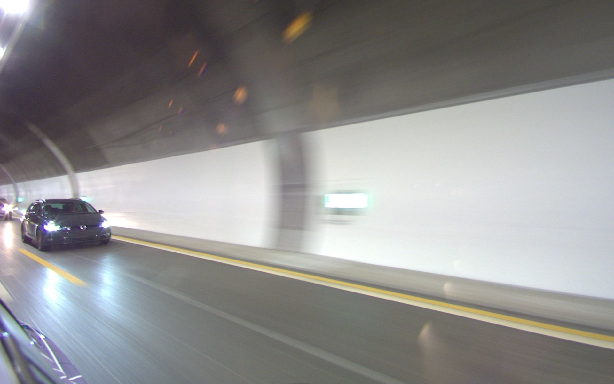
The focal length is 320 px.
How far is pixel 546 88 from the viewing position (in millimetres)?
4858

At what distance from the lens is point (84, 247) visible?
9394 mm

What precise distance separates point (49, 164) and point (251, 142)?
22.0 m

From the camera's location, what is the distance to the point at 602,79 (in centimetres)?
445

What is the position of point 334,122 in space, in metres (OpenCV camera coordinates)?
(0.76, -1.55, 7.39)

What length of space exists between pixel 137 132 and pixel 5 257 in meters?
6.65

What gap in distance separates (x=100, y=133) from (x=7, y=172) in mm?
28069

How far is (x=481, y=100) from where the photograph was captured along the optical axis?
5442 mm

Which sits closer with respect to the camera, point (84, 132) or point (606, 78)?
point (606, 78)

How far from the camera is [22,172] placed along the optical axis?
2987cm

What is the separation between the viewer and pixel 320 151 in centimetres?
791

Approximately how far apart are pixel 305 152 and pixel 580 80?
5.31 m

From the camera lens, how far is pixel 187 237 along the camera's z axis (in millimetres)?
11295

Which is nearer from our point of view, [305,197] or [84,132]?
[305,197]

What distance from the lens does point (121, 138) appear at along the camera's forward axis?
47.4 ft

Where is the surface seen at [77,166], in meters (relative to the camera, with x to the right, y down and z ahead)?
(-14.20, -1.50, 20.13)

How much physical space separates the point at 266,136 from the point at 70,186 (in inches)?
804

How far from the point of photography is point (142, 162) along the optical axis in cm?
1429

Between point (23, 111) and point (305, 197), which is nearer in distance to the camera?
point (305, 197)

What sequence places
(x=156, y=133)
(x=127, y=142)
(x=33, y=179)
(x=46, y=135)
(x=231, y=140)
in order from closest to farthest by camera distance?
(x=231, y=140) → (x=156, y=133) → (x=127, y=142) → (x=46, y=135) → (x=33, y=179)

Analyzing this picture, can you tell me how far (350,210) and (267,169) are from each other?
2.98 m

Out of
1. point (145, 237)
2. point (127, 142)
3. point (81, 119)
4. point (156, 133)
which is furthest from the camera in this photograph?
point (81, 119)

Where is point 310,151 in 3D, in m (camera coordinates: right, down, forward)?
(0.22, -0.97, 8.06)
